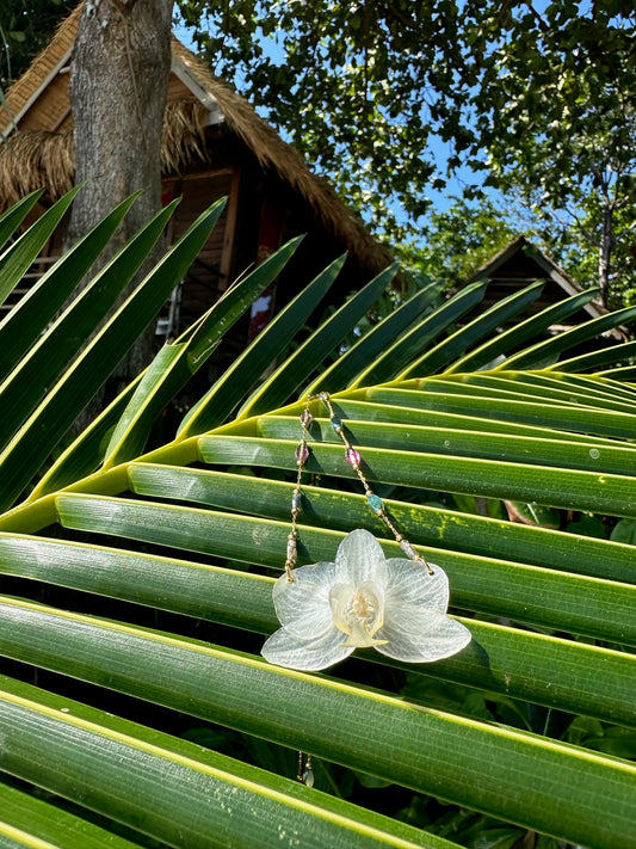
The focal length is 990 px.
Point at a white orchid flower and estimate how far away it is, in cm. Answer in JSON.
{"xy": [362, 610], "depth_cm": 35.7}
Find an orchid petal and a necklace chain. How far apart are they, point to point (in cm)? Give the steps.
Orchid petal: pixel (421, 635), depth ≈ 35.2 cm
Necklace chain: pixel (357, 468), depth ≈ 37.8 cm
Offset in the image plane ≈ 6.2 cm
Depth offset = 37.8 − 35.2 = 2.6 cm
Straight-line distance = √(offset in the image plane² + depth offset²) = √(6.2² + 2.6²) = 6.7 cm
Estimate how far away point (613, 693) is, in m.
0.342
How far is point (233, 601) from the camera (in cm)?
35.5
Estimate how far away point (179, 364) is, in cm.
39.7
